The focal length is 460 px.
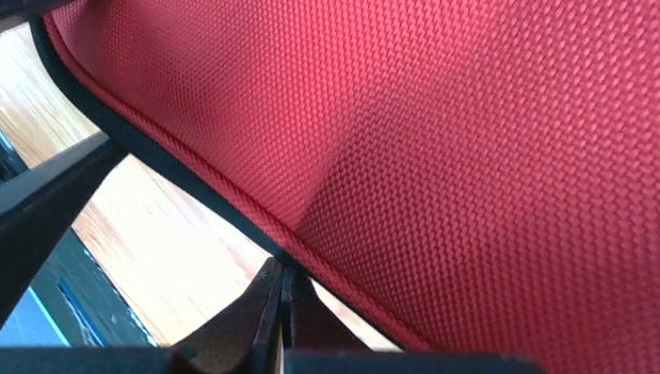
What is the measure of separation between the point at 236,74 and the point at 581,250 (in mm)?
94

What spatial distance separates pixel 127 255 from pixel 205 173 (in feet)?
0.794

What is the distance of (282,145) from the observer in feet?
0.397

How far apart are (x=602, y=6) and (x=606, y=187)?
36mm

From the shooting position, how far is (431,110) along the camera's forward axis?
0.352 feet

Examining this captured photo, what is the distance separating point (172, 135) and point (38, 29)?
75 mm

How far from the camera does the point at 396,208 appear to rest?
11.1 cm

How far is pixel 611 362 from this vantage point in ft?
0.326

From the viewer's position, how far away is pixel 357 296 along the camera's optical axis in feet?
0.382

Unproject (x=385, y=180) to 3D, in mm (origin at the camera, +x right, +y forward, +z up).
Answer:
(13, 112, 1)

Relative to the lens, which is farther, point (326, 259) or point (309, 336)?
point (326, 259)

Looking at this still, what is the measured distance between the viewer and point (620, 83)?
96 millimetres

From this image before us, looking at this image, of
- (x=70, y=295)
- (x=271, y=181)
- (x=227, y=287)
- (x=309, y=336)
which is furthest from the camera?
(x=70, y=295)

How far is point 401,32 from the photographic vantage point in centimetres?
10.8

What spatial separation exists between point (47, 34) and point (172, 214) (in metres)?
0.153

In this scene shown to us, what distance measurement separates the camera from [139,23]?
0.139 metres

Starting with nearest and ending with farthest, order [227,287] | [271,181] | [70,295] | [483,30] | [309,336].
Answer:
[309,336] → [483,30] → [271,181] → [227,287] → [70,295]

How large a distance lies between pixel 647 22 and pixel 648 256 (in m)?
0.046

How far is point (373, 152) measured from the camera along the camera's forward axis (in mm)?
112

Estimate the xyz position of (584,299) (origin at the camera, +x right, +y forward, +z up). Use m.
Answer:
(0.055, 0.101, -0.025)

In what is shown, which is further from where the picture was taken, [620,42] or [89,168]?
[89,168]

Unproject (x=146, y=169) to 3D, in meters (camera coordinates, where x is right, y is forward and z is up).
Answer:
(-0.122, 0.300, 0.011)

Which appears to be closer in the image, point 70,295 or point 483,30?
point 483,30
